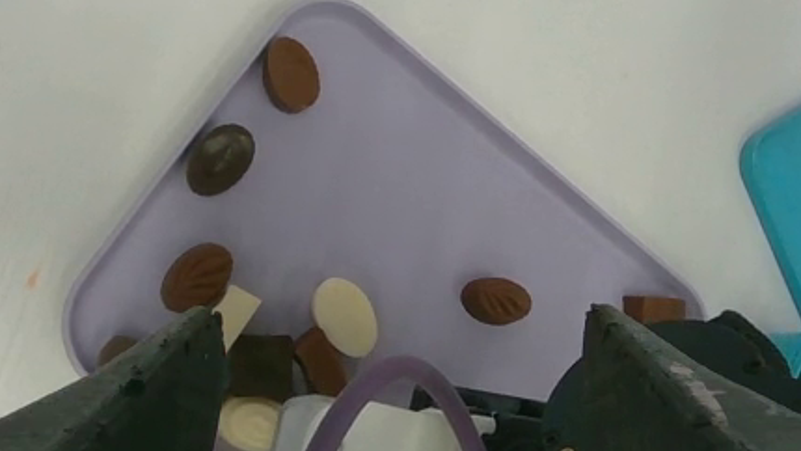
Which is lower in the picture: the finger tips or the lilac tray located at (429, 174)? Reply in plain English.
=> The finger tips are lower in the picture.
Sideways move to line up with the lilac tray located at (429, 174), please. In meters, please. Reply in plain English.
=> The left/right gap between the gripper fingers and the lilac tray located at (429, 174) measures 0.013 m right.
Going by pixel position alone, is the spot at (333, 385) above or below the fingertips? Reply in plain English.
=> The spot at (333, 385) appears below the fingertips in the photo.
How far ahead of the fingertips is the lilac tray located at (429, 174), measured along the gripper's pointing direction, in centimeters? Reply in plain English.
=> Moving straight along its axis, the tool tip reaches the level of the lilac tray located at (429, 174) after 20.8 cm.
